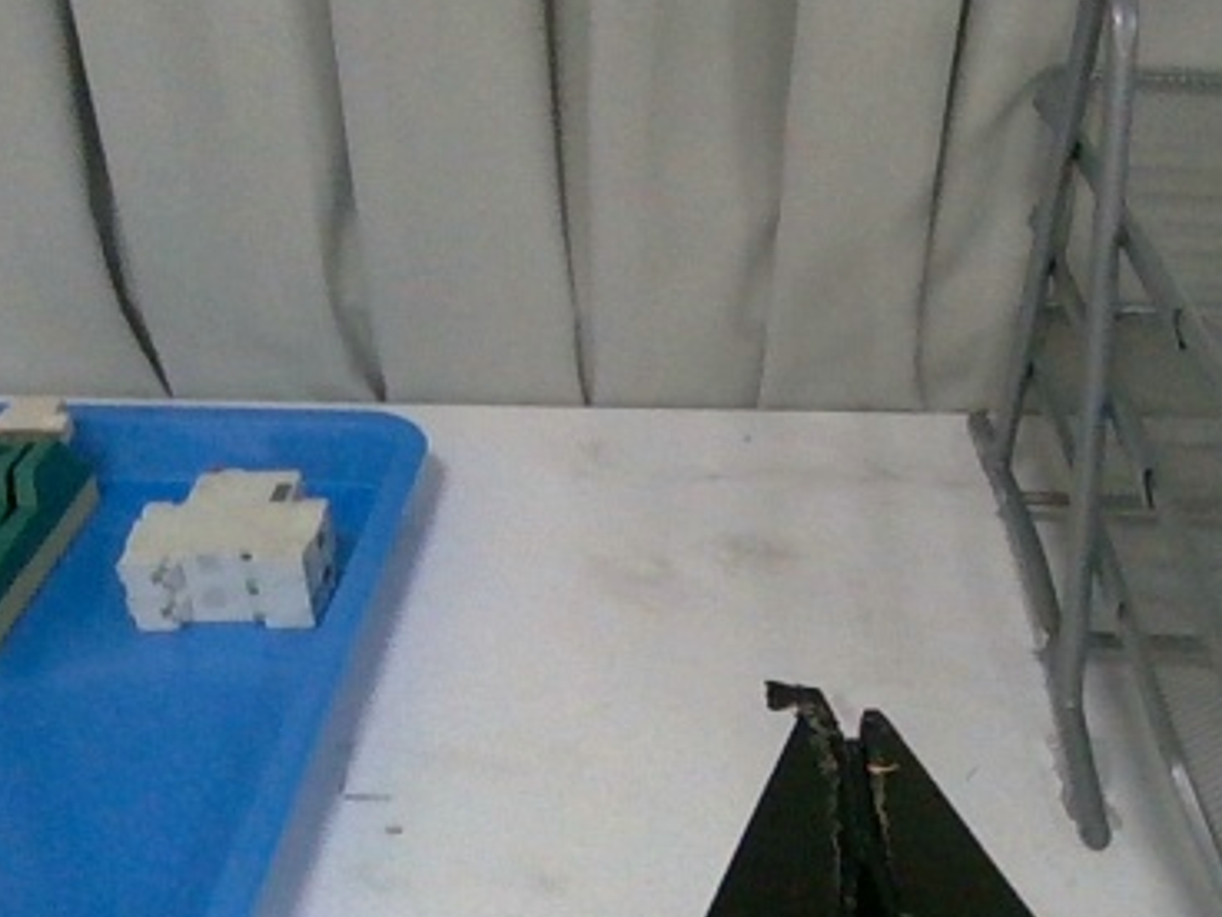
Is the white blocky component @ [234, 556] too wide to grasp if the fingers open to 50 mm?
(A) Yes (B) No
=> (A)
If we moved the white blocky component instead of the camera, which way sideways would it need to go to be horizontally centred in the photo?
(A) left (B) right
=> (B)
